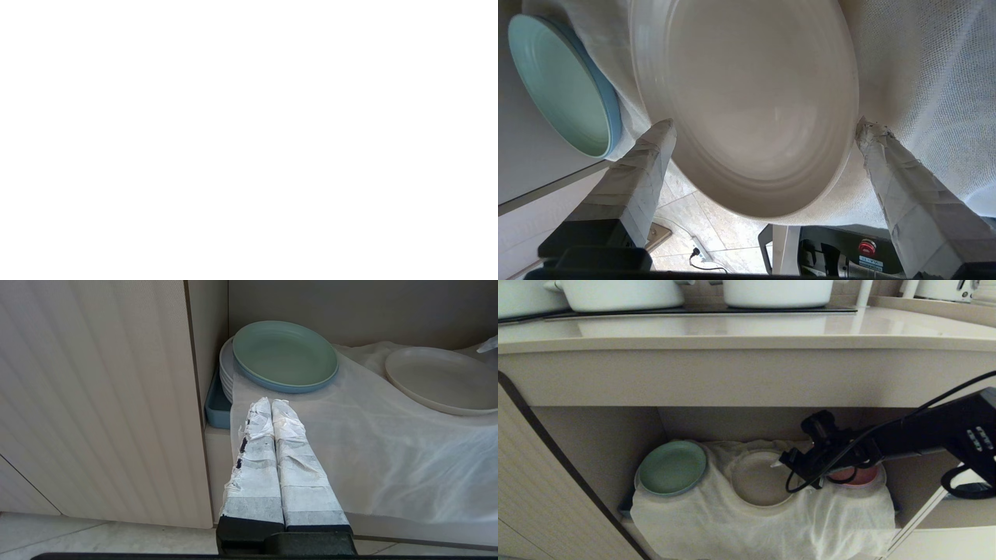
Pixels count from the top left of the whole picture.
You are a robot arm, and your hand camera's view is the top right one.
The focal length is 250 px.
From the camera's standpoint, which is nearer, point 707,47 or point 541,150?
point 707,47

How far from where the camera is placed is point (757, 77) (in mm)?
157

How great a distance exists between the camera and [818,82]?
12.6 cm

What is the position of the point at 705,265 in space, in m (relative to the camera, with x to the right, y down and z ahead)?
(-0.219, 0.642, 1.287)

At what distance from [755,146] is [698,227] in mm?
1175

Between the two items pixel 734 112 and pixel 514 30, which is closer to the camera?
pixel 734 112

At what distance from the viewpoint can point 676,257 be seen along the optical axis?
4.915ft

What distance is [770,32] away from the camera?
0.14 meters

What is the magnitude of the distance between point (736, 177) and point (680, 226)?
1.27 metres

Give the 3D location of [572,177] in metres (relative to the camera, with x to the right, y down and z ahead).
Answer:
(-0.315, 0.065, 0.449)

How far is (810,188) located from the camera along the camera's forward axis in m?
0.15

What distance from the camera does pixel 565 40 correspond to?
0.878ft

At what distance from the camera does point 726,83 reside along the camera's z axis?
0.18 meters

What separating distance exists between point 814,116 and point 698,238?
128.5cm

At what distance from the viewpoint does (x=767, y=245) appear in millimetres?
629

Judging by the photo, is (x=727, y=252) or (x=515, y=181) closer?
(x=515, y=181)

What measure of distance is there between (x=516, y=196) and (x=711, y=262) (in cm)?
103.4
